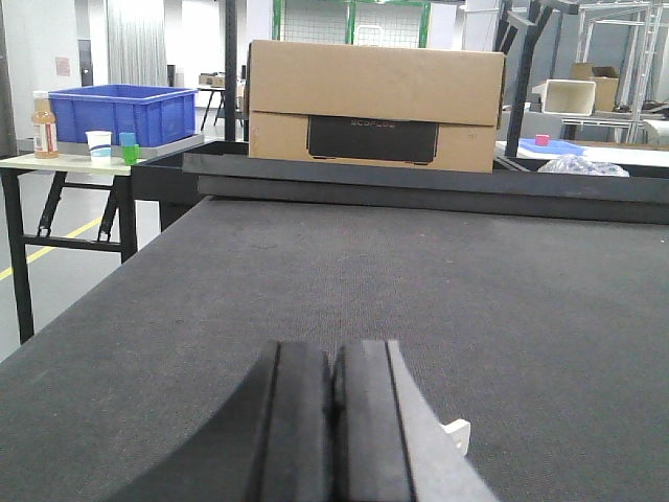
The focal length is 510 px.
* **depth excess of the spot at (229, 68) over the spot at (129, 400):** 1527 millimetres
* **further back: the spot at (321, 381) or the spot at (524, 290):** the spot at (524, 290)
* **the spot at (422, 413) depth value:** 88 millimetres
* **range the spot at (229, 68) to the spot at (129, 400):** 1698 millimetres
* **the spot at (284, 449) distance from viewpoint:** 77 millimetres
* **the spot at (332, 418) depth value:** 86 millimetres
